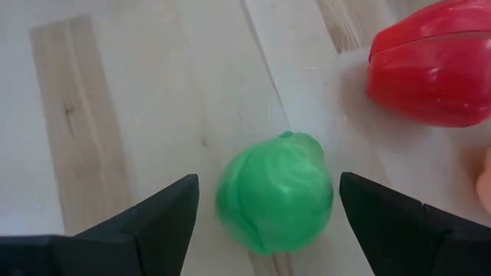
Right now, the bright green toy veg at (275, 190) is 0.5 inches from the gripper tips.
